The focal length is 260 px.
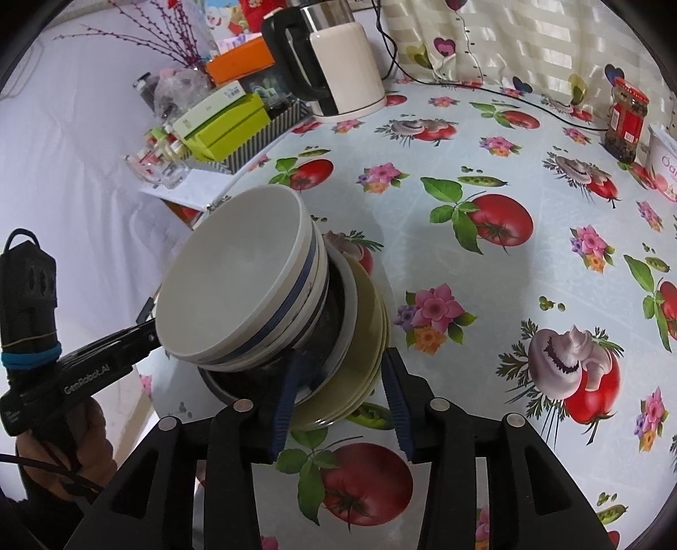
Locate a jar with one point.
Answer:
(626,123)

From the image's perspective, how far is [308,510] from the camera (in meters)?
0.141

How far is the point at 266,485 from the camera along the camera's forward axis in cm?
15.9

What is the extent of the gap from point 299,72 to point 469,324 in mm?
382

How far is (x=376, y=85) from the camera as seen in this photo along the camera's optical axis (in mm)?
351

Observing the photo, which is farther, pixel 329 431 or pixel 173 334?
pixel 329 431

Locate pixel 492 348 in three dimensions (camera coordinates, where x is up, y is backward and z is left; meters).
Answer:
(-0.044, -0.159, -0.110)

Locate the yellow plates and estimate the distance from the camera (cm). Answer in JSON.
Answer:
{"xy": [364, 339], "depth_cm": 16.0}

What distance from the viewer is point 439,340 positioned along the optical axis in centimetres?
17.7

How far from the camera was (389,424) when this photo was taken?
0.160 meters

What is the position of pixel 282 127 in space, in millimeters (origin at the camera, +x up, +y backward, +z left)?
(322, -444, 110)

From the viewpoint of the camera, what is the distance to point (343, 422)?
0.171 m

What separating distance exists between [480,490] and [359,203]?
28.3 cm

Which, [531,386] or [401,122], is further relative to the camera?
[401,122]

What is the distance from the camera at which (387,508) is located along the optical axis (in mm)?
128

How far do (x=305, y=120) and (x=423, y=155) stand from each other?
332 mm

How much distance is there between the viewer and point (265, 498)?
6.04 inches

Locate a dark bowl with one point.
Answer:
(326, 322)

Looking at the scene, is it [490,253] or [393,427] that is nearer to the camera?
[393,427]

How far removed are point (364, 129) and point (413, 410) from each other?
39.9cm

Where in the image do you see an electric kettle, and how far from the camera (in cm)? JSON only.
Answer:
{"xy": [339, 72], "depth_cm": 31.1}
